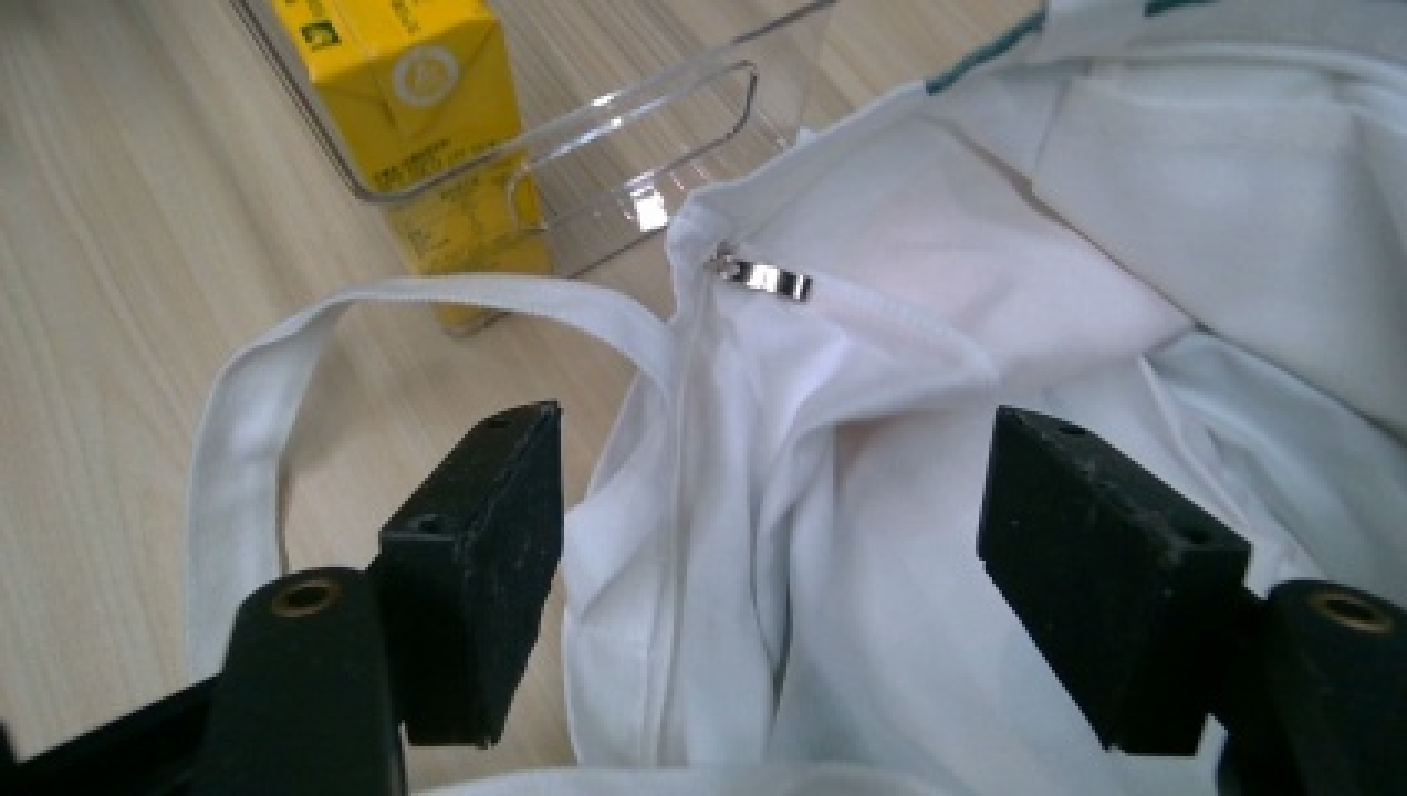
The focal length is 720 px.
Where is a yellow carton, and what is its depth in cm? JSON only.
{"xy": [403, 58], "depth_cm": 14.9}
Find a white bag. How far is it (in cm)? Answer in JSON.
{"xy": [1093, 233], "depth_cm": 22.3}
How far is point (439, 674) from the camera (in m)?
0.070
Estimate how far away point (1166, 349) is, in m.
0.228
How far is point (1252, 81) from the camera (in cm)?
18.8
